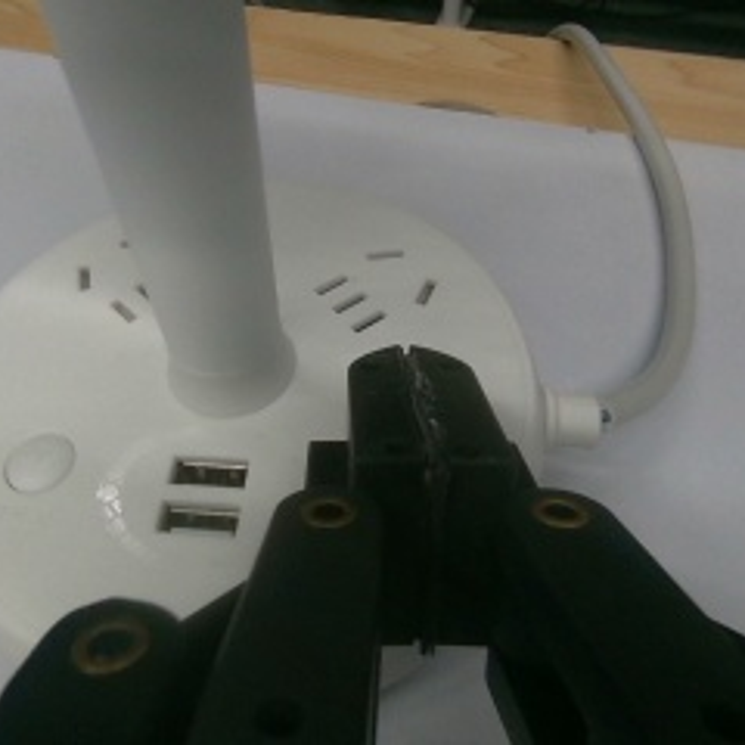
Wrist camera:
### How much jaw opening does the round button located at (41, 464) require?
Around 0.5 in, I'd say.

### Could you work out the distance between the round button located at (41, 464) and the paired USB ports located at (203, 495)?
About 1.2 in apart.

